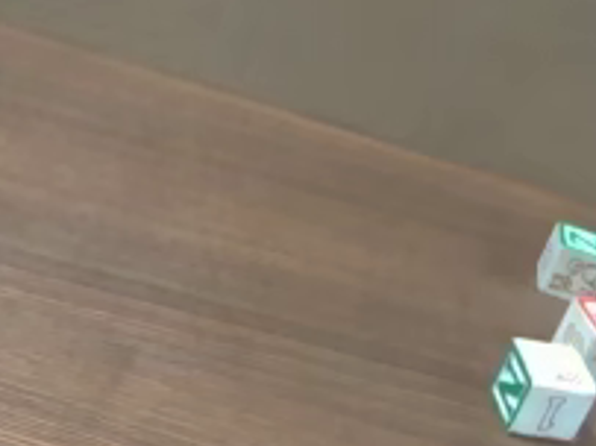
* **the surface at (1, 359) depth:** 356 millimeters.
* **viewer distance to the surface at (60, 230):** 440 millimeters.
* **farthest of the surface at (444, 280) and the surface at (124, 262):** The surface at (444, 280).
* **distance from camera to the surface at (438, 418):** 396 millimeters.
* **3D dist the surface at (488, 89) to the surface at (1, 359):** 371 millimeters.
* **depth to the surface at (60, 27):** 631 millimeters.
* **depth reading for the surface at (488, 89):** 611 millimeters.
